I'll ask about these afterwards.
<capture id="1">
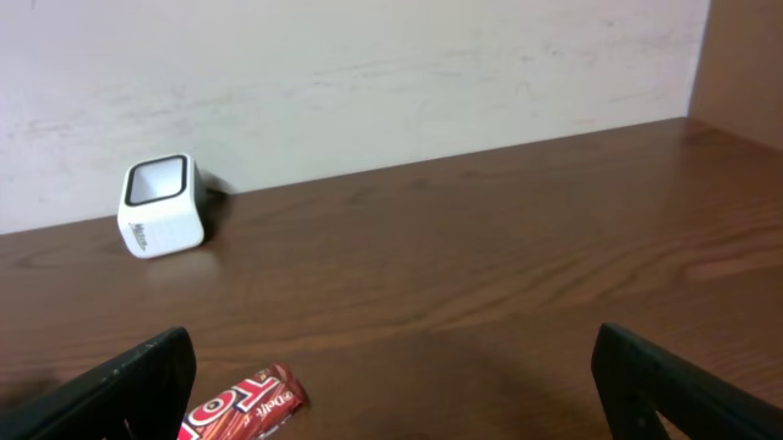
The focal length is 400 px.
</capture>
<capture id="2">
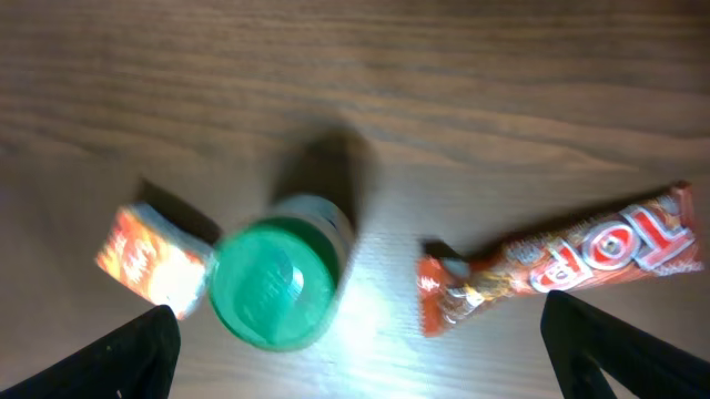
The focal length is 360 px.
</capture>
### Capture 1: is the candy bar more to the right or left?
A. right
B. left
B.

